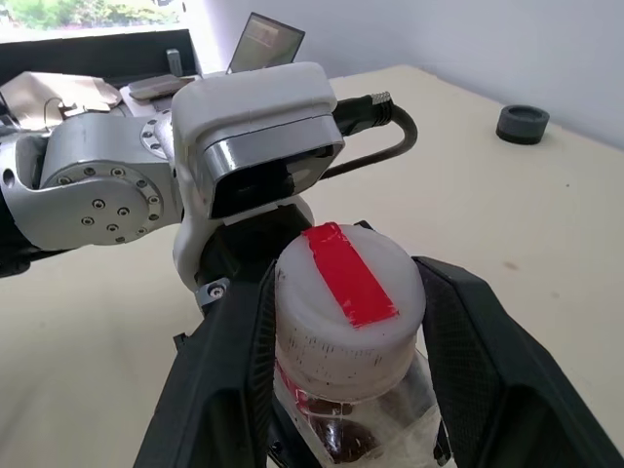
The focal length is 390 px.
[request] dist the surface at (x=328, y=323) to the surface at (x=319, y=357) (centimetres)? Number only.
[reply] 0.9
[request] How far is the surface at (x=319, y=357) from me, looking through this camera (centimetres)? Number only.
[reply] 8.6
[request] Which is nearer to us in this shot, the surface at (x=206, y=226) or the surface at (x=328, y=323)?
[reply] surface at (x=328, y=323)
[request] camera to the surface at (x=237, y=295) distance pls
Measure in centimetres. Number only.
[reply] 8.2
